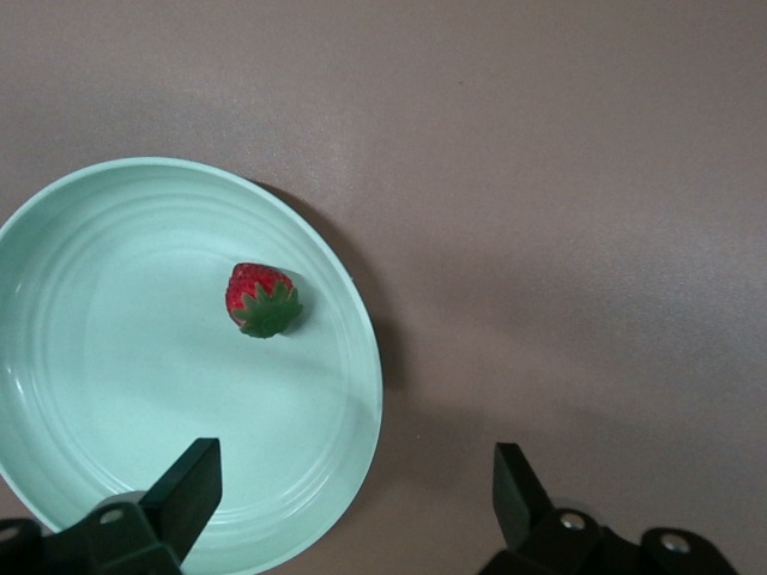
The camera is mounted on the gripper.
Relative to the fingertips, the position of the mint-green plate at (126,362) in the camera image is higher.
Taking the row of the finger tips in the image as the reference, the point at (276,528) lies below it.
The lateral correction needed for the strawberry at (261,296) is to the left.
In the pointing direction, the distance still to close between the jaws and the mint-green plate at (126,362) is 7 centimetres.
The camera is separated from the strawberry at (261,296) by 19 centimetres.
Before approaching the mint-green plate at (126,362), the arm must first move 12 centimetres to the left and 2 centimetres up.
